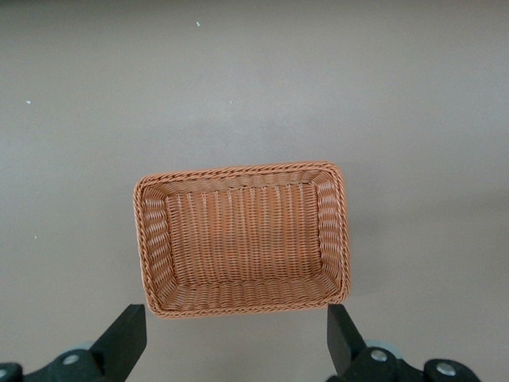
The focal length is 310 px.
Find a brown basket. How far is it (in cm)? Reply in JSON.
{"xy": [250, 239], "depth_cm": 55.9}
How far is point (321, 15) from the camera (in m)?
0.531
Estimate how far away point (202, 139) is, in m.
0.551
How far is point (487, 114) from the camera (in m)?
0.547
